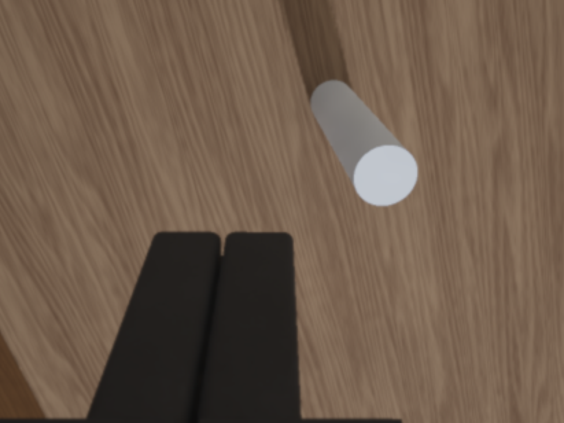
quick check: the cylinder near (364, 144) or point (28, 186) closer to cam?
The cylinder near (364, 144) sits closer.
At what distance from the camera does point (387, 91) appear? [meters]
0.249 m, roughly.
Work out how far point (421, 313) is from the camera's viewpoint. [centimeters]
30.1 cm or so.
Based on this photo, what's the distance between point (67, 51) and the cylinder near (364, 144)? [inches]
~5.1 in
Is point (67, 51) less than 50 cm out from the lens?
yes
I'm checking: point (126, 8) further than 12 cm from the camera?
yes
